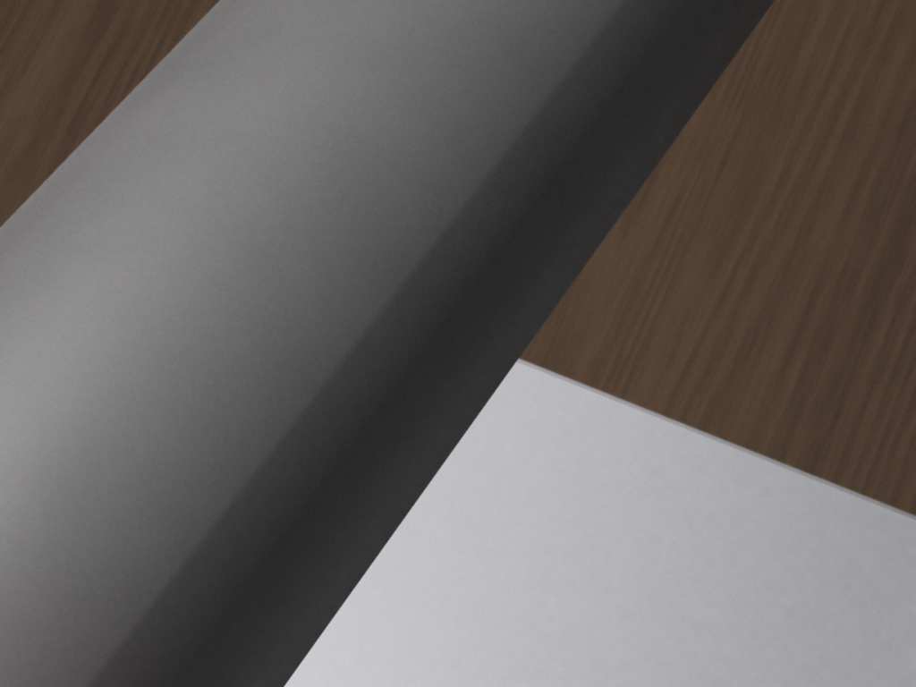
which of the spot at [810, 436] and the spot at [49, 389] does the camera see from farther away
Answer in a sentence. Of the spot at [810, 436] and the spot at [49, 389], the one sitting further away is the spot at [810, 436].
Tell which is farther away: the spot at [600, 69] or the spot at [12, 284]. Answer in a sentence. Looking at the spot at [600, 69] and the spot at [12, 284], the one further back is the spot at [600, 69].
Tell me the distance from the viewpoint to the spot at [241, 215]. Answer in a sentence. The spot at [241, 215] lies at roughly 36.0 centimeters from the camera.
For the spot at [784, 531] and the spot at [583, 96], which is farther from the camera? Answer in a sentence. Of the spot at [784, 531] and the spot at [583, 96], the one farther from the camera is the spot at [784, 531].
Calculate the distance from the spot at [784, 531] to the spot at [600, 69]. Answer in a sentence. The 3D distance between the spot at [784, 531] and the spot at [600, 69] comes to 46.3 centimeters.
